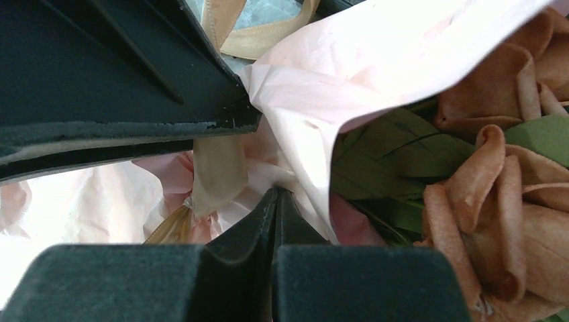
fingertip-to-rust rose at pixel (x=496, y=216) distance ... 4in.
